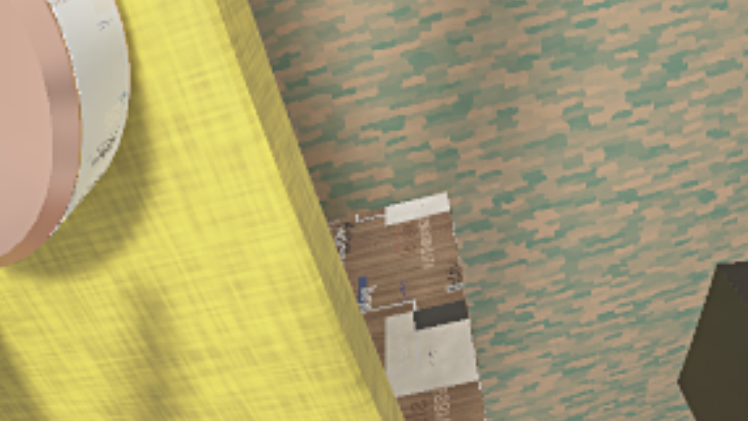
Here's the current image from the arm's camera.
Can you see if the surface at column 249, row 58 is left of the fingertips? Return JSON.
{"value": true}
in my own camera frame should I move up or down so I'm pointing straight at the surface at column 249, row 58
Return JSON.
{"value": "up"}
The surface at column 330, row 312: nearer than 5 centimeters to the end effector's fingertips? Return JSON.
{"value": false}
